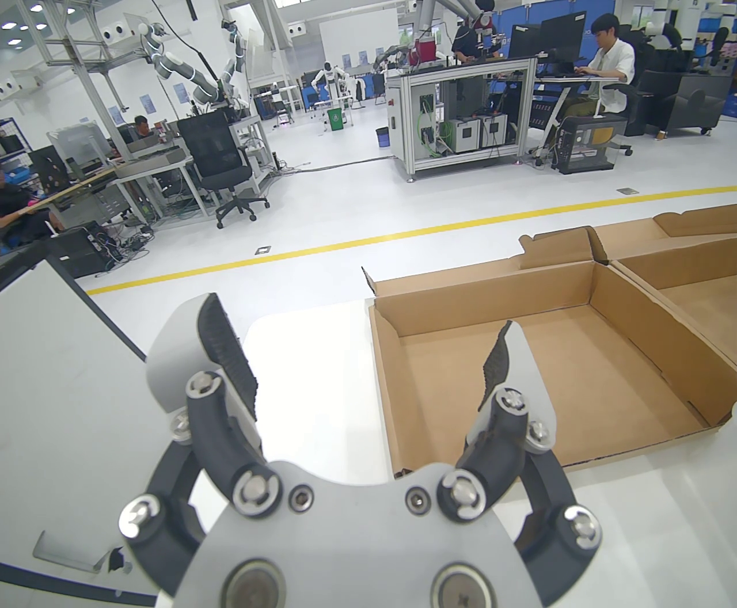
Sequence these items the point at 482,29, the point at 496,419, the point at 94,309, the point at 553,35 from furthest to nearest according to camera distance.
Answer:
the point at 482,29, the point at 553,35, the point at 94,309, the point at 496,419

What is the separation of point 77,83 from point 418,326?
230.27 inches

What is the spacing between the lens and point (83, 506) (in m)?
0.377

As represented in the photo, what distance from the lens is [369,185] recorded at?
3.132 metres

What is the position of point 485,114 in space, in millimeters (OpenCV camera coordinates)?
(1368, -2110, 2893)

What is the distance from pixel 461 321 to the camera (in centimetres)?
39.7

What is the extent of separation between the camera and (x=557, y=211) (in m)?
2.075

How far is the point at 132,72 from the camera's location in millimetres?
3635

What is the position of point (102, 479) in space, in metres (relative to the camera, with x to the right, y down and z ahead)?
(-0.423, 0.282, 0.416)

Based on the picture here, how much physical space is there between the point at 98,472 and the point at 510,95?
13.553 ft

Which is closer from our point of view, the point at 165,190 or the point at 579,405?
the point at 579,405

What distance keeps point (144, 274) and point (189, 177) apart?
51.31 inches

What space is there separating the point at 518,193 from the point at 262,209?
2667 mm

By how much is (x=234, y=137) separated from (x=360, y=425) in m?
3.551

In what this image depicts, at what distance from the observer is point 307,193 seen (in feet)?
10.827

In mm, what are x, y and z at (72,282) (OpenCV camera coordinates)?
(-476, -42, 427)

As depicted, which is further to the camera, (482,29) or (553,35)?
(482,29)

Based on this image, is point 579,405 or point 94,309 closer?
point 579,405

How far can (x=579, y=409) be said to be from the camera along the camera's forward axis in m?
0.279

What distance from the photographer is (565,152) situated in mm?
2497

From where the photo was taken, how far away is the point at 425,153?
303.0cm

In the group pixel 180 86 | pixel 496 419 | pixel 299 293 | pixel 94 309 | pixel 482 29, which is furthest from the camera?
pixel 180 86

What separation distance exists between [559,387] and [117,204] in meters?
4.679
